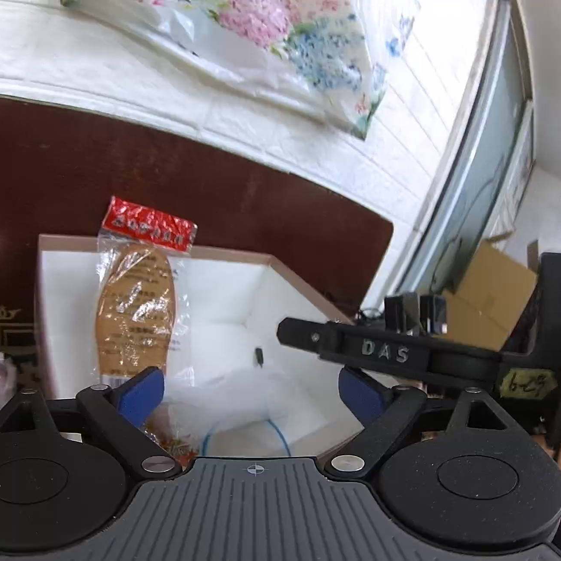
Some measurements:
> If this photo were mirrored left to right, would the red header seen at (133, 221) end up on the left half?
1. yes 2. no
2. no
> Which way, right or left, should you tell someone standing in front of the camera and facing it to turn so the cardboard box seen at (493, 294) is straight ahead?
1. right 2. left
2. left
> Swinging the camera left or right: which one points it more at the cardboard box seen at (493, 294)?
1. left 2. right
2. right
